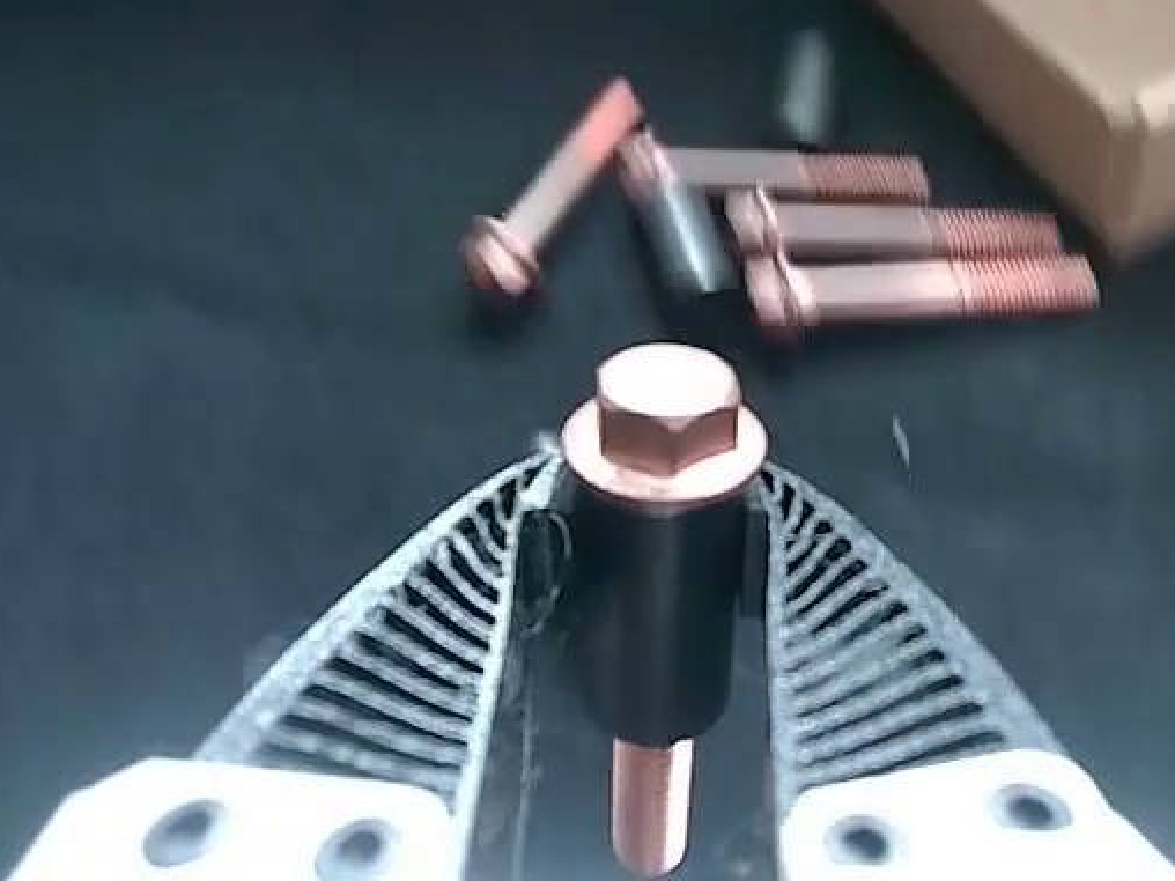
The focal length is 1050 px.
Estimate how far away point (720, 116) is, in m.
0.307
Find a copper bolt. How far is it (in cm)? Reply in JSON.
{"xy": [803, 232], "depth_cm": 25.3}
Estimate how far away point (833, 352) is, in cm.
25.0
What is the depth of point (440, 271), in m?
0.284
